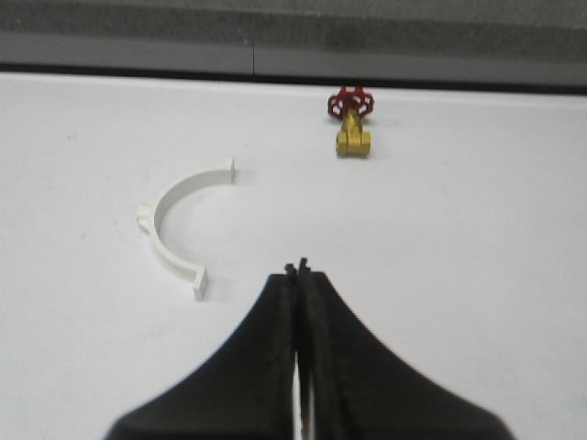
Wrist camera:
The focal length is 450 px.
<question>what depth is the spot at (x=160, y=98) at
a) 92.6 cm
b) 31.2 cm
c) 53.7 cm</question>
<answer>c)</answer>
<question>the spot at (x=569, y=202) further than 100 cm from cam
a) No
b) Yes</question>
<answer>a)</answer>
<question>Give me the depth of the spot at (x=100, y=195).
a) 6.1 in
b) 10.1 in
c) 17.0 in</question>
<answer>c)</answer>
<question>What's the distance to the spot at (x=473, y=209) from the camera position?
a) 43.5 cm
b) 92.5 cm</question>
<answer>a)</answer>
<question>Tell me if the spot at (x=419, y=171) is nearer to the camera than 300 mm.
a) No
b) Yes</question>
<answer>a)</answer>
